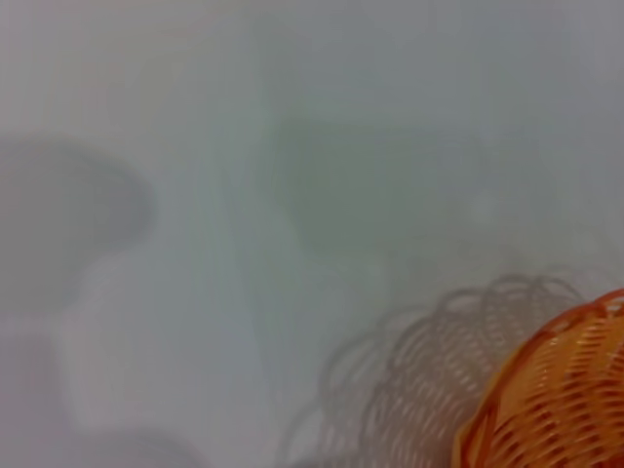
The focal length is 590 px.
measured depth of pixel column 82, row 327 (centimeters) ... 17.2
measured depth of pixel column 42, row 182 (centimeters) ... 17.6
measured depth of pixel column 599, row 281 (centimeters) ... 30.2
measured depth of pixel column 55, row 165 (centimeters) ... 17.9
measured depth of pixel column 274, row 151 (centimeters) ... 22.0
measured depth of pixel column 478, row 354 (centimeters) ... 24.8
